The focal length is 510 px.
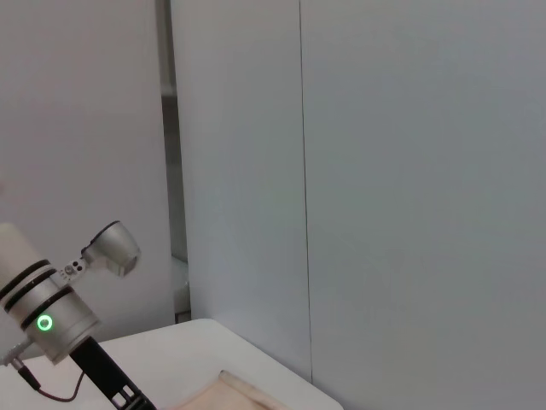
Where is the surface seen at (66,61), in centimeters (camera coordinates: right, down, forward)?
(-33.9, -23.0, 83.2)

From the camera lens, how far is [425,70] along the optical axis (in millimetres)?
467

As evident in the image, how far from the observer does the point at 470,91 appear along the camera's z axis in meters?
0.430

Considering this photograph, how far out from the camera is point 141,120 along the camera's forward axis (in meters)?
0.906

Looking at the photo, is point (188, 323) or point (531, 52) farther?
point (188, 323)

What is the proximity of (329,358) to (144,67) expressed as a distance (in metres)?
0.587

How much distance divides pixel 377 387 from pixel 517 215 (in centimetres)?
25.8

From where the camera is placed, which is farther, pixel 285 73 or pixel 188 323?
pixel 188 323

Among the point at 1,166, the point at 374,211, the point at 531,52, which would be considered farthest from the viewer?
the point at 1,166

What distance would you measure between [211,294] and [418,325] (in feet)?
1.529

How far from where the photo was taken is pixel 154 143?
923 millimetres

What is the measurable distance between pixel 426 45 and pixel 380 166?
0.123 m

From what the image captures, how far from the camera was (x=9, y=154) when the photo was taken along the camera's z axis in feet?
2.611

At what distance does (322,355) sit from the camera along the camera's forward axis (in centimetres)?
64.3

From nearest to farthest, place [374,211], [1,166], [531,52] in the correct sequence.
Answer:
[531,52] < [374,211] < [1,166]

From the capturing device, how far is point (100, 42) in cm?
86.0

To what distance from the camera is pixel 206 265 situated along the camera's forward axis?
0.899 m

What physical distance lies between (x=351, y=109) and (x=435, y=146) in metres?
0.118

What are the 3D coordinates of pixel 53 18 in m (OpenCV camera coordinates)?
(-0.354, -0.295, 0.818)

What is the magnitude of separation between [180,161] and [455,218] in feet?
1.990

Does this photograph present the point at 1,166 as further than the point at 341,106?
Yes

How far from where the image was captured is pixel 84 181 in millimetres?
860

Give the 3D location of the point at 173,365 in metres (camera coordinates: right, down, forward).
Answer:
(-0.150, 0.226, 0.741)
